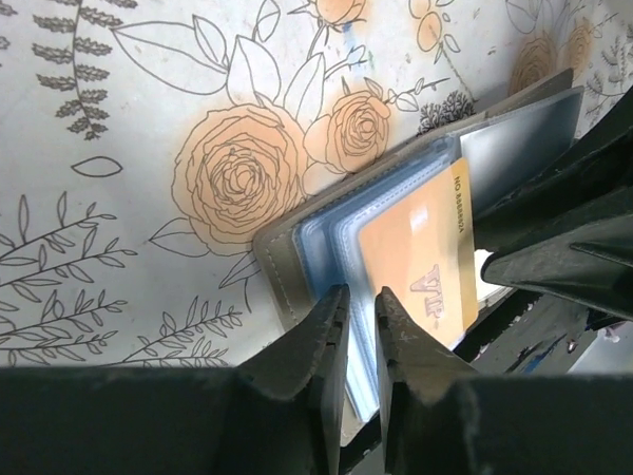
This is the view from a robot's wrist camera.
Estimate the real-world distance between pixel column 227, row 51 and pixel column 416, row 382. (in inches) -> 3.4 inches
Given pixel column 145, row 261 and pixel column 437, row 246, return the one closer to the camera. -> Pixel column 145, row 261
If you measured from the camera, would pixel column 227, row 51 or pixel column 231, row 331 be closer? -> Pixel column 227, row 51
